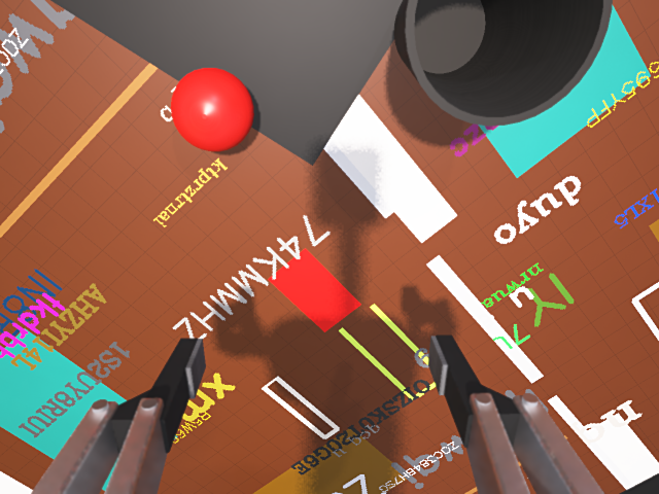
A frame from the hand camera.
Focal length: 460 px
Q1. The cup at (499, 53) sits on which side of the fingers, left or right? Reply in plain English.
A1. Horizontally, the cup at (499, 53) is offset from the gripper to the right.

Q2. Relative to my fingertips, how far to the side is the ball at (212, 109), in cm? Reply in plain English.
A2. I need to move sideways to line up with the ball at (212, 109), and the move is 4.7 cm left.

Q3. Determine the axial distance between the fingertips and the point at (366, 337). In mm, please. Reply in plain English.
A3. The fingertips would draw even with the point at (366, 337) after a forward move of 107 mm.

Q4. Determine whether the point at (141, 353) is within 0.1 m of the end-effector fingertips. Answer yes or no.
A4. No

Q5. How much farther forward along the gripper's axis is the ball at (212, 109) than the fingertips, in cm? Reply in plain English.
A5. In the pointing direction, the distance still to close between the jaws and the ball at (212, 109) is 6.5 cm.

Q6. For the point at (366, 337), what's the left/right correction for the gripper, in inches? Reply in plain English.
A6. In the left-right direction, the point at (366, 337) is displaced from the claw by 1.3 in right.

